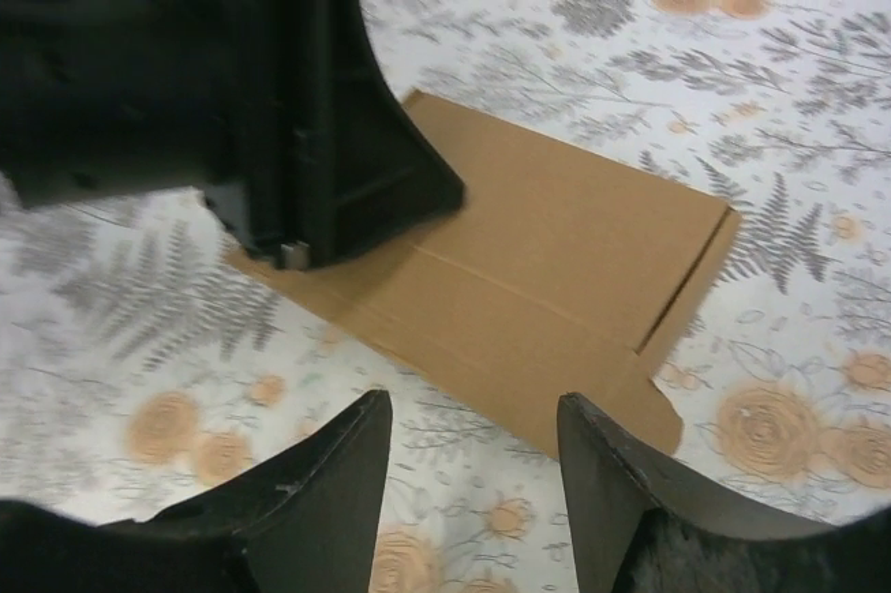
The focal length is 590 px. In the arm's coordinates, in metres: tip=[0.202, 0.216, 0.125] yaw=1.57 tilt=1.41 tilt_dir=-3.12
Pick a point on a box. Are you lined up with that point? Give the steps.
Box: pixel (532, 296)
Where the gripper would land, going straight down: (523, 517)
Offset right in the picture ≈ 0.013 m
Offset up in the picture ≈ 0.072 m
Picture right, in the arm's axes = (cos(yaw), sin(yaw)) = (cos(1.57), sin(1.57)) = (0.001, 1.000)
Picture up, in the arm's axes = (-sin(yaw), cos(yaw)) = (-1.000, 0.001)
Move = offset right × picture right + offset up × picture up = 0.013 × (0.001, 1.000) + 0.072 × (-1.000, 0.001) = (-0.072, 0.013) m
Goal = tip + move = (0.202, 0.216) + (-0.072, 0.013) = (0.130, 0.229) m
Distance to move = √((-0.072)² + 0.013²) = 0.073 m
Lined up (within 0.02 m)? 0.073 ≥ 0.02, so no
